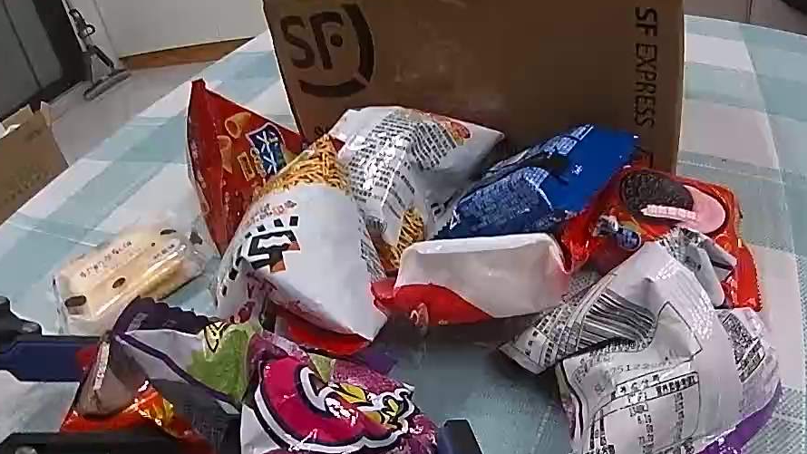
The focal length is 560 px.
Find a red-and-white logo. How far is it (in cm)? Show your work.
Pixel: (298, 410)
Endpoints: (253, 392), (406, 433)
Size in the image = √((406 - 253)² + (433 - 392)²) = 158 px
Real size ≈ 3.2 cm
Depth = focal length × real size / size in the image = 560 × 3.2 / 158 = 11.3 cm
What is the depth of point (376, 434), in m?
0.106
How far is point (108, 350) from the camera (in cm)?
17.0
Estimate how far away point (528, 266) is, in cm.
15.3
